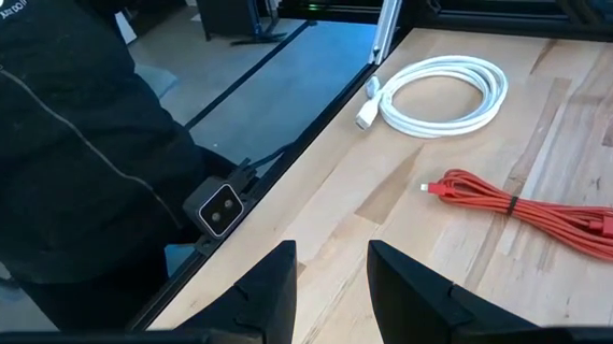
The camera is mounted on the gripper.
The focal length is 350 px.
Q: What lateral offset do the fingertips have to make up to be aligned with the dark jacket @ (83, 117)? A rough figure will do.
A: Left: 0.27 metres
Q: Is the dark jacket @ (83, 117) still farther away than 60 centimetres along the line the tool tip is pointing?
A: No
